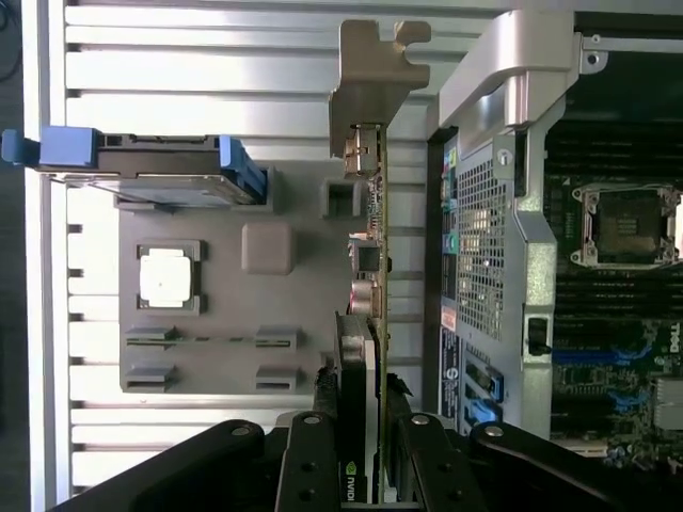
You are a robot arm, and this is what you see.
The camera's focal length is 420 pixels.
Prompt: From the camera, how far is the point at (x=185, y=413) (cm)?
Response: Somewhere near 38.2 cm.

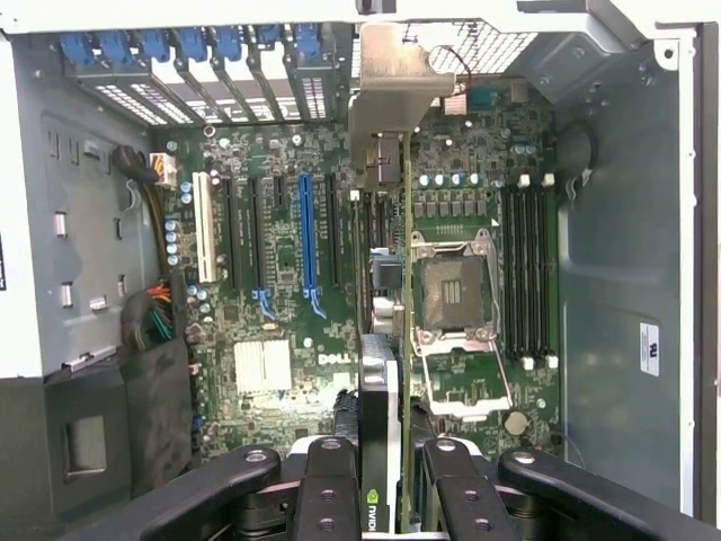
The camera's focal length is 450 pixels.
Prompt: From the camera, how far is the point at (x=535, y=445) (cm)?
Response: Somewhere near 37.8 cm.

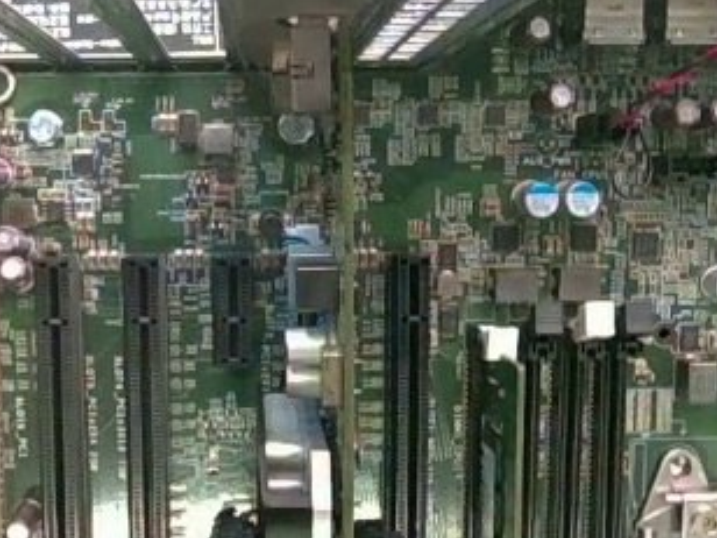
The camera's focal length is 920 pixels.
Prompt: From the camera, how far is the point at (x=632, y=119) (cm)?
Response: Somewhere near 20.5 cm.

